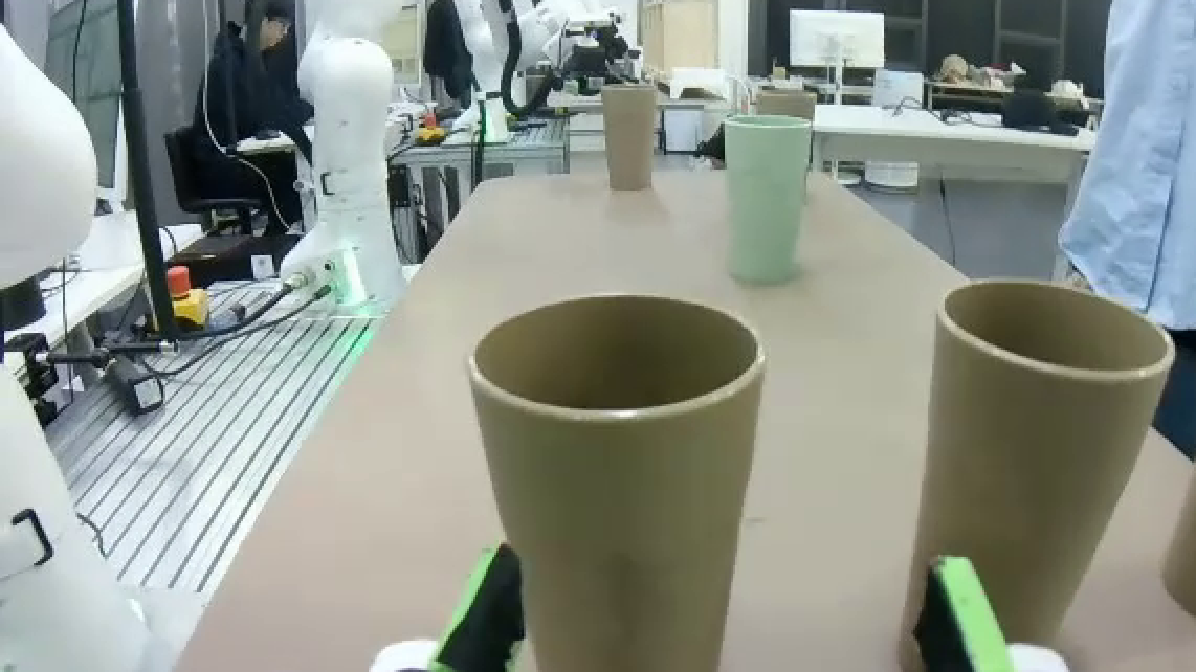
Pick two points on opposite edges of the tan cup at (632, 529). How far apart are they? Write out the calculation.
True size: about 7.0 cm
Endpoints: (503, 529), (738, 529)
Apparent size = 738 - 503 = 235 px
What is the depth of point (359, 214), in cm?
103.6
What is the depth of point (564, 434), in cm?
18.3
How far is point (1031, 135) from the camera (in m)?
2.059
